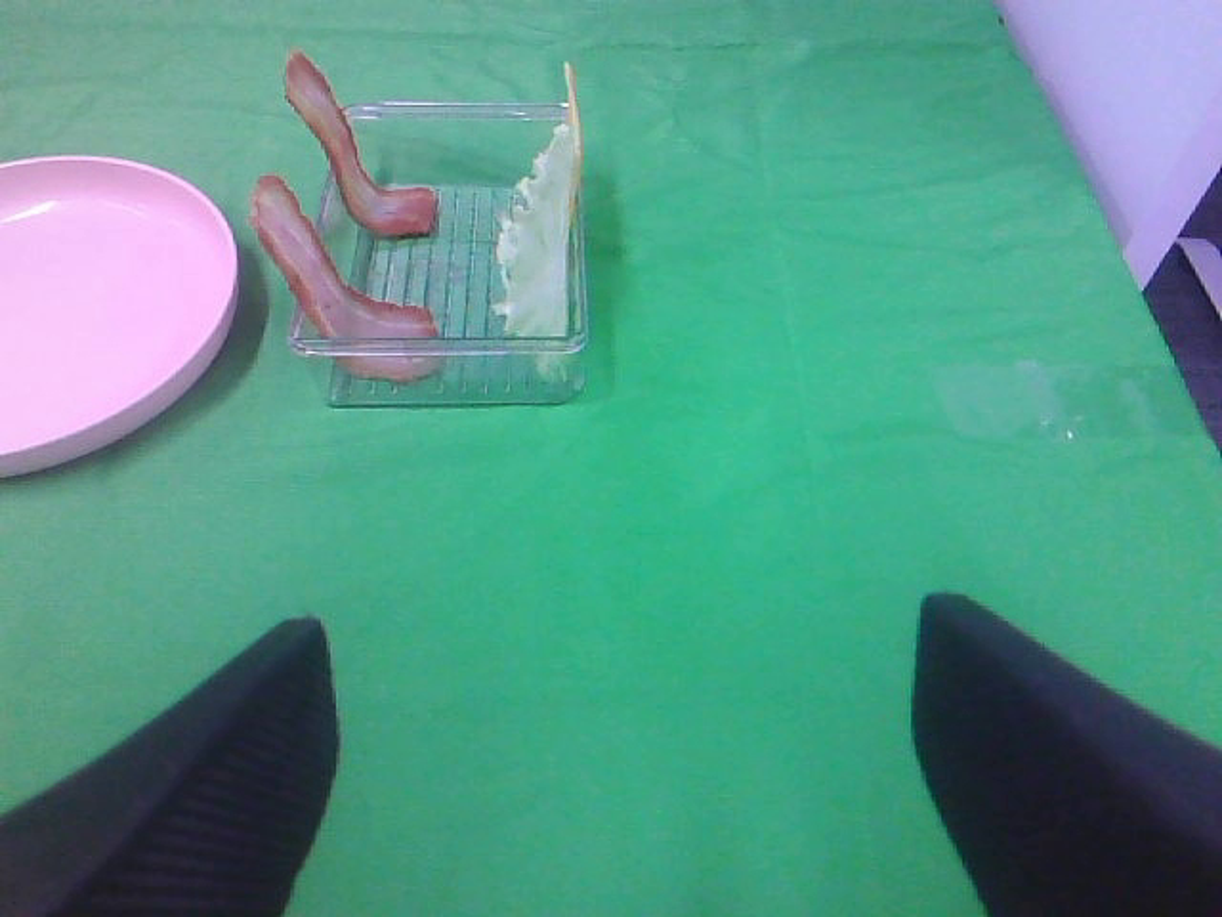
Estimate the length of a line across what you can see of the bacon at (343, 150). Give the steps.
Real size ≈ 10.3 cm
Opposite edges: (286, 90), (422, 234)
Size in pixels = sqrt((422 - 286)^2 + (234 - 90)^2) = 198 px
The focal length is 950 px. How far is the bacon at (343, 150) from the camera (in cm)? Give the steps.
Depth = focal length * real size / size in pixels = 950 * 10.3 / 198 = 49.4 cm
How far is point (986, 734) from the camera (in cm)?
10.2
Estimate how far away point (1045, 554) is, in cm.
41.9
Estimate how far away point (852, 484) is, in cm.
43.9
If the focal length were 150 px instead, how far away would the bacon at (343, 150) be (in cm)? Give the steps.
Depth = focal length * real size / size in pixels = 150 * 10.3 / 198 = 7.8 cm
